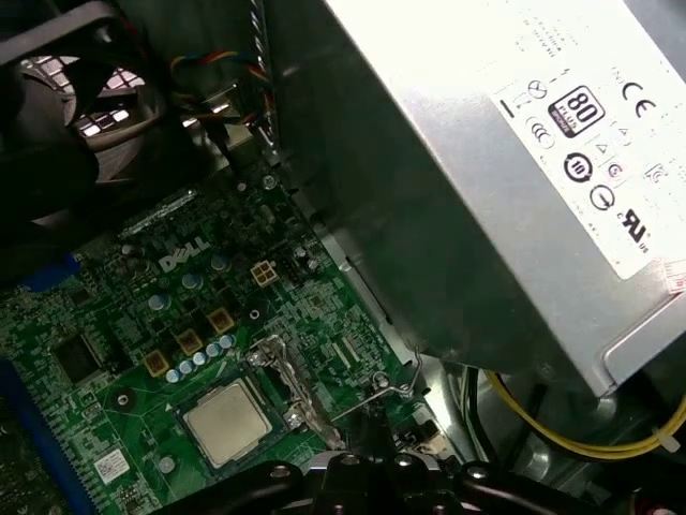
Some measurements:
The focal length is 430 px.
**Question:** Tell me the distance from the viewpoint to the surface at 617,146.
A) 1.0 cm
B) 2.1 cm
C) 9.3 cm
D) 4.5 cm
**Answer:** C

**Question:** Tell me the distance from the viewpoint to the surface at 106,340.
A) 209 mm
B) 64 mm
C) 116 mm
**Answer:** A

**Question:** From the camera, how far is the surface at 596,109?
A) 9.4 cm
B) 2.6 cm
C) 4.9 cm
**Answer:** A

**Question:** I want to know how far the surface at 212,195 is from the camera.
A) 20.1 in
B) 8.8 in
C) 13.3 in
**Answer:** B

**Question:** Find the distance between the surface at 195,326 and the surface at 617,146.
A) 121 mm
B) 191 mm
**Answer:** B

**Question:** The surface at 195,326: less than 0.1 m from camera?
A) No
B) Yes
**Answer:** A

